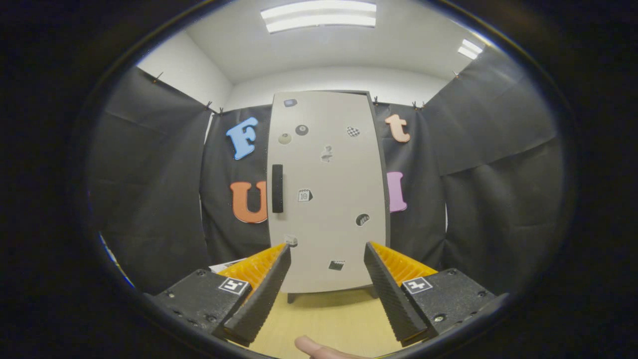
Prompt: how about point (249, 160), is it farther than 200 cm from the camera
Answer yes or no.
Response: no

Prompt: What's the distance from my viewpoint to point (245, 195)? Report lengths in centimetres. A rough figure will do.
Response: 97 cm

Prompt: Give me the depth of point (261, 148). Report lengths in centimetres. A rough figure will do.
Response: 101 cm

